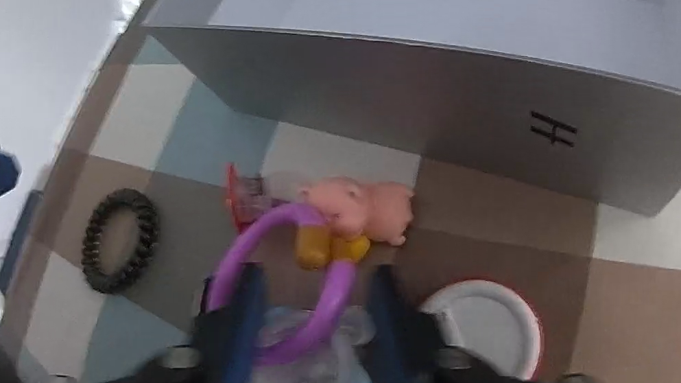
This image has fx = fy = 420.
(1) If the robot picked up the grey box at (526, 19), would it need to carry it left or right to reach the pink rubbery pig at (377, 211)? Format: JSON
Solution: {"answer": "left"}
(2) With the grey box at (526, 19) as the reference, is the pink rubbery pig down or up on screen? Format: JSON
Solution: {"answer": "down"}
